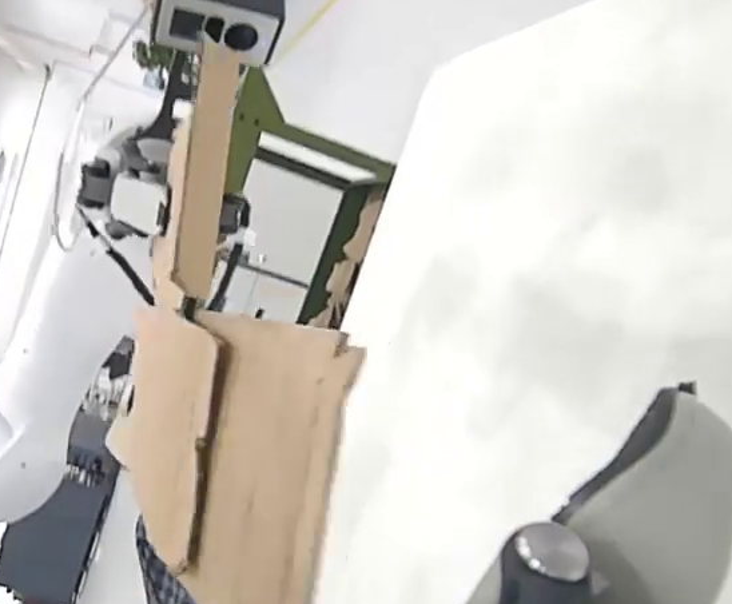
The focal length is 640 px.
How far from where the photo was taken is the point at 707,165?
14.29 inches

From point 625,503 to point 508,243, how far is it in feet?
1.433

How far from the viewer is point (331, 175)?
1209 mm

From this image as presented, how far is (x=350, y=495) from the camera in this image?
2.010 feet

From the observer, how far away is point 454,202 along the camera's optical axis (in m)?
0.606

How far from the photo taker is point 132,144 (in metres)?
0.318

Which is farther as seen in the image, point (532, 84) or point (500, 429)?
point (532, 84)

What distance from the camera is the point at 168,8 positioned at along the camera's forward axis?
31.3cm

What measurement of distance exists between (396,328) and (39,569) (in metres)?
3.805

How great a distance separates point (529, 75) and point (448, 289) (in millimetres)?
181

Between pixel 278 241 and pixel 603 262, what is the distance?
959 millimetres

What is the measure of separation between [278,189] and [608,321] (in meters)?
0.951

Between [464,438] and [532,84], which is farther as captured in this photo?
[532,84]

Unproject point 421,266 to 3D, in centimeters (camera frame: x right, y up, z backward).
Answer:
(4.8, 3.4, -62.9)

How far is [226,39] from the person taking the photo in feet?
1.092

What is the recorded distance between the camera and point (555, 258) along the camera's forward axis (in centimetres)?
45.3

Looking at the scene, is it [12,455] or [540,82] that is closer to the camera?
[12,455]

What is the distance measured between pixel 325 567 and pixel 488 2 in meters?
1.929

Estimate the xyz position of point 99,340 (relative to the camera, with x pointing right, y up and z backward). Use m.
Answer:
(-0.196, -0.026, -0.440)

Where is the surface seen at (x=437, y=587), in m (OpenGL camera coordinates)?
(0.051, -0.202, -0.455)

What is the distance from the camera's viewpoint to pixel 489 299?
0.509 meters
